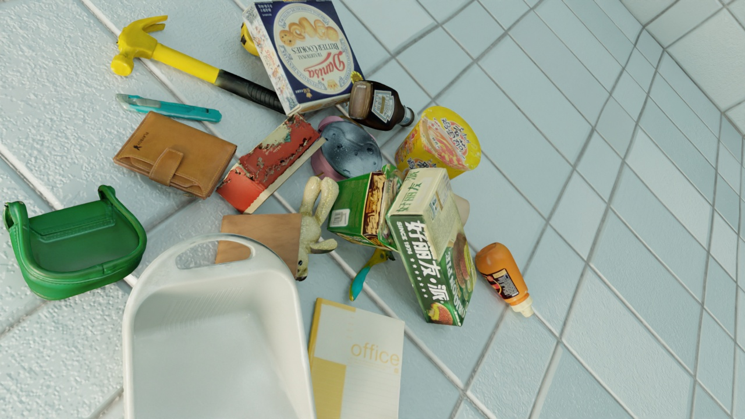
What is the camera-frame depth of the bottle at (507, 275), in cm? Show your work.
Edges: (481, 249), (533, 313)
Real size across the view ≈ 15.2 cm
Size in pixels = √((533 − 481)² + (313 − 249)²) = 82 px
Focal length ≈ 530 px
Depth = focal length × real size ÷ size in pixels = 530 × 15.2 ÷ 82 = 98.2 cm
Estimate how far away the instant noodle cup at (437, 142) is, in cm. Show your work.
Edges: (395, 151), (481, 151)
Real size across the view ≈ 16.1 cm
Size in pixels = 481 − 395 = 86 px
Depth = focal length × real size ÷ size in pixels = 530 × 16.1 ÷ 86 = 99.2 cm
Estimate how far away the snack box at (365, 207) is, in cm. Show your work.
Edges: (387, 163), (387, 250)
Real size across the view ≈ 13.3 cm
Size in pixels = 250 − 163 = 87 px
Depth = focal length × real size ÷ size in pixels = 530 × 13.3 ÷ 87 = 81.0 cm
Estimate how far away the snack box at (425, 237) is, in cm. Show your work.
Edges: (407, 172), (462, 323)
Real size across the view ≈ 24.8 cm
Size in pixels = √((462 − 407)² + (323 − 172)²) = 161 px
Depth = focal length × real size ÷ size in pixels = 530 × 24.8 ÷ 161 = 81.6 cm
